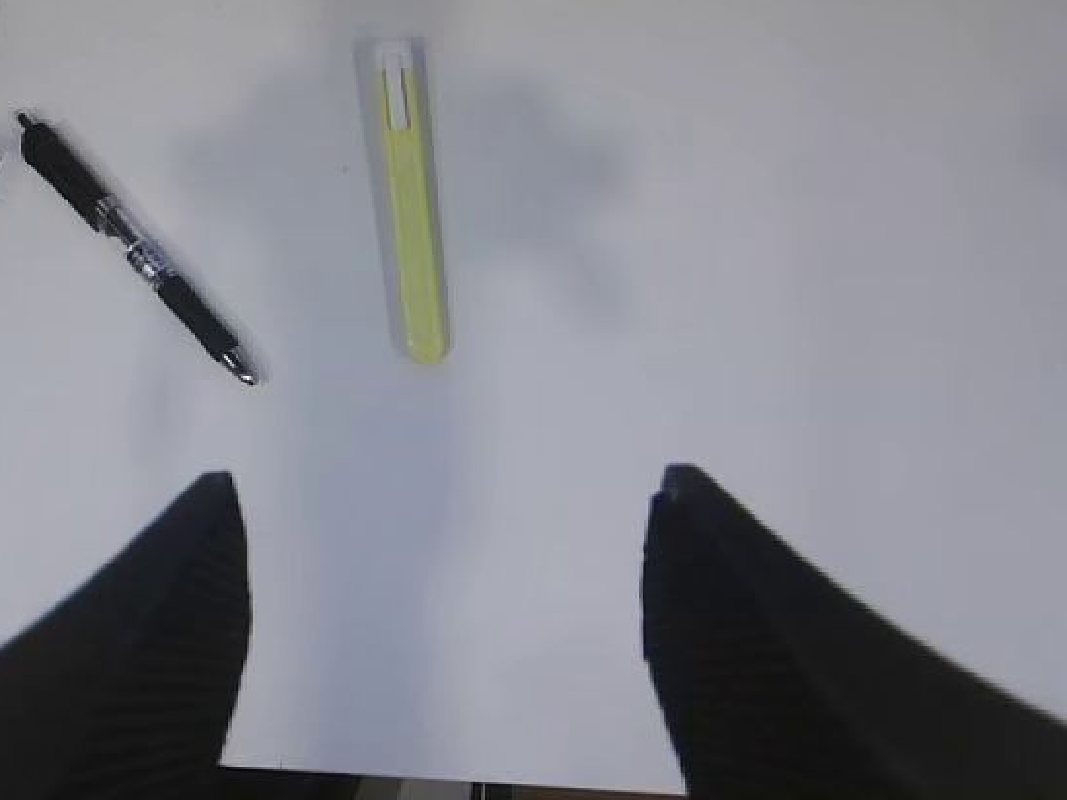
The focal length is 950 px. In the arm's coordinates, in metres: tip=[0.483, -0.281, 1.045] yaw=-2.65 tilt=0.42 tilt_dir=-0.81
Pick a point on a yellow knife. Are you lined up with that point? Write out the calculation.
Yellow knife: at (415, 197)
Spot straight below the gripper: (501, 343)
Error right in the image ≈ -0.033 m
Error up in the image ≈ 0.057 m
Image right, in the arm's axes = (cos(yaw), sin(yaw)) = (cos(-2.65), sin(-2.65)) = (-0.882, -0.472)
Image up, in the arm's axes = (-sin(yaw), cos(yaw)) = (0.472, -0.882)
Move = error right × image right + error up × image up = -0.033 × (-0.882, -0.472) + 0.057 × (0.472, -0.882) = (0.056, -0.035) m
New position = tip + move = (0.483, -0.281) + (0.056, -0.035) = (0.539, -0.316) m
Length of the move = √(0.056² + (-0.035)²) = 0.066 m
Lined up (within 0.02 m)? 0.066 ≥ 0.02, so no
